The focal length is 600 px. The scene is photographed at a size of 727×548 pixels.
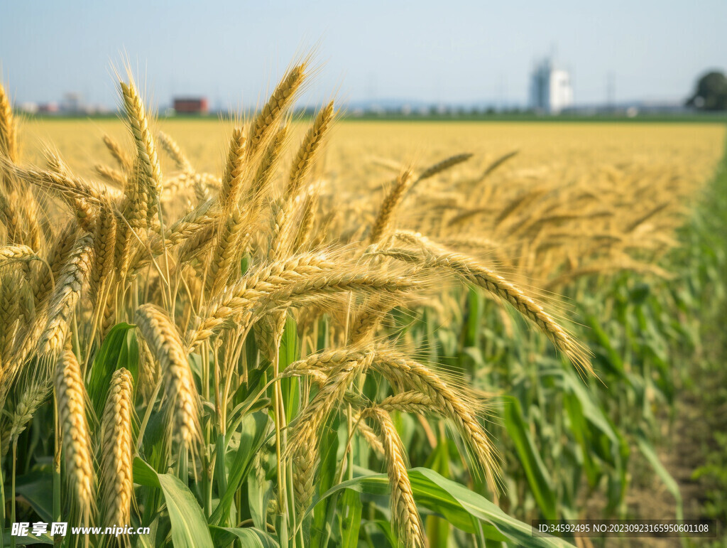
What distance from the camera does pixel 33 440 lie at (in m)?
1.78

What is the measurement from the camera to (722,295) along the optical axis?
7.79 meters

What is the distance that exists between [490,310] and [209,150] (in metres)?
10.6

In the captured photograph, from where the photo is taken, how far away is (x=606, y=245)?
4.37 meters

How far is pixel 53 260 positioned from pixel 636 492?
4457mm

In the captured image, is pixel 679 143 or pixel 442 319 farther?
pixel 679 143

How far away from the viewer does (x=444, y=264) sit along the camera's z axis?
1.23 meters

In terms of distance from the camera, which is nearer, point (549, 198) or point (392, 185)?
point (392, 185)

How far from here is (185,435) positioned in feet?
2.58

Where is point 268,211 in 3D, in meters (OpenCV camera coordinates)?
(-0.24, -0.16, 1.49)

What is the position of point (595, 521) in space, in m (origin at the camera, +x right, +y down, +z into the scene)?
(1.52, 1.63, 3.94)

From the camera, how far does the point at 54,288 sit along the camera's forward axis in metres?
1.13

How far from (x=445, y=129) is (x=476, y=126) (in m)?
10.4

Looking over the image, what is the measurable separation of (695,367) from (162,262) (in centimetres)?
637

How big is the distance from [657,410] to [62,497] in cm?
517

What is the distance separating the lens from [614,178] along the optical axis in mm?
7598

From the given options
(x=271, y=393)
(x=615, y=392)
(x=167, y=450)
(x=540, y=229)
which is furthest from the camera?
(x=615, y=392)

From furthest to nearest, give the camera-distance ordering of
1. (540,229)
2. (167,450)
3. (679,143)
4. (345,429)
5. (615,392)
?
(679,143), (615,392), (540,229), (345,429), (167,450)

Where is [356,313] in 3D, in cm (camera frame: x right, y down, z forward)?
(-2, 10, 147)

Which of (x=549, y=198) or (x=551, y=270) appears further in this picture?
(x=549, y=198)

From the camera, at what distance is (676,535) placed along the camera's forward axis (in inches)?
153

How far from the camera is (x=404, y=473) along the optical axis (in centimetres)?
116

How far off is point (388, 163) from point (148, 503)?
280cm
